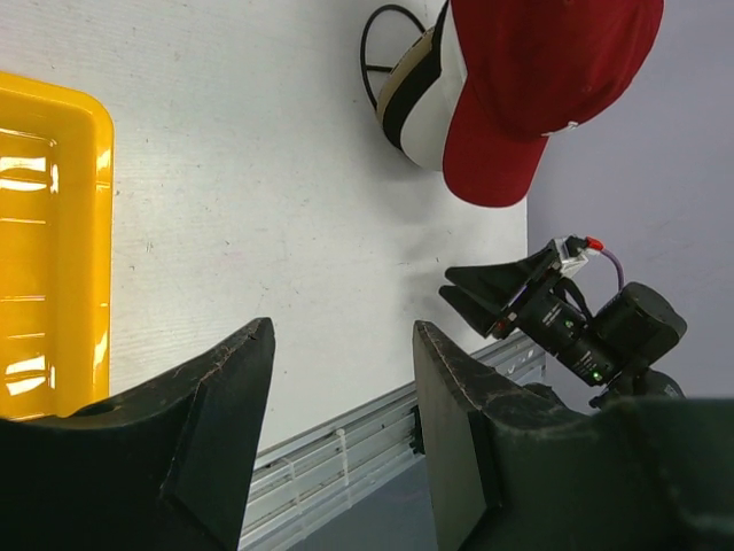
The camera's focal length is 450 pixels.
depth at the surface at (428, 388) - 0.111 m
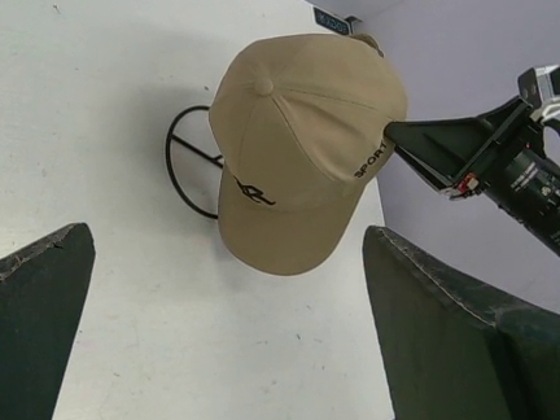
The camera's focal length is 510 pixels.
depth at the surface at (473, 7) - 0.877 m
